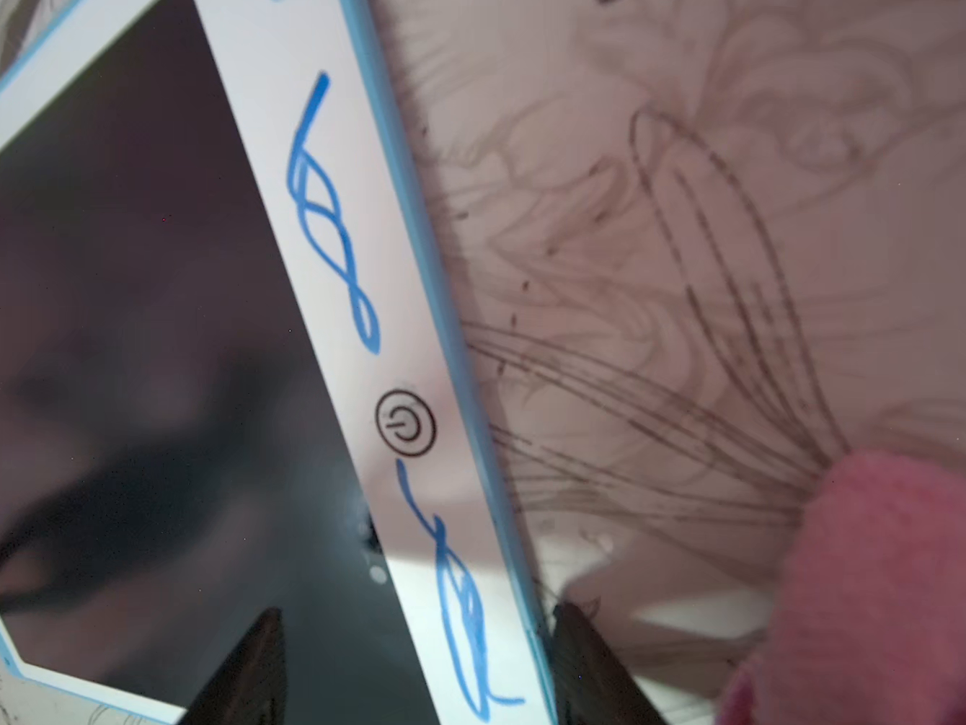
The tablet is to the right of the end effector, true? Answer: No.
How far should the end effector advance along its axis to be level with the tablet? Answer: 4.9 centimeters.
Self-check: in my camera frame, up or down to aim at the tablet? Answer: Up.
